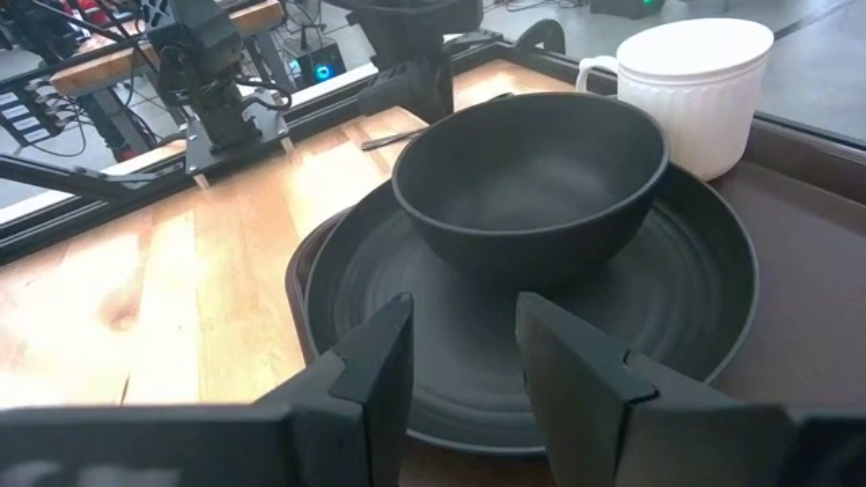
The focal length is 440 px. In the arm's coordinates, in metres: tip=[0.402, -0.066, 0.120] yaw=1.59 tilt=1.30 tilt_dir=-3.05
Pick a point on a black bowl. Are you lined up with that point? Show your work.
Black bowl: pixel (533, 176)
Spot straight below the gripper: below the picture
Gap right in the picture: about 0.040 m
Gap up in the picture: about 0.189 m
Picture right, in the arm's axes = (cos(yaw), sin(yaw)) = (cos(1.59), sin(1.59)) = (-0.019, 1.000)
Picture up, in the arm's axes = (-sin(yaw), cos(yaw)) = (-1.000, -0.019)
Move = gap right * picture right + gap up * picture up = 0.040 * (-0.019, 1.000) + 0.189 * (-1.000, -0.019) = (-0.190, 0.036) m
New position = tip + move = (0.402, -0.066) + (-0.190, 0.036) = (0.212, -0.030) m
Distance to move = sqrt((-0.190)^2 + 0.036^2) = 0.193 m
Lined up (within 0.02 m)? 0.193 >= 0.02, so no
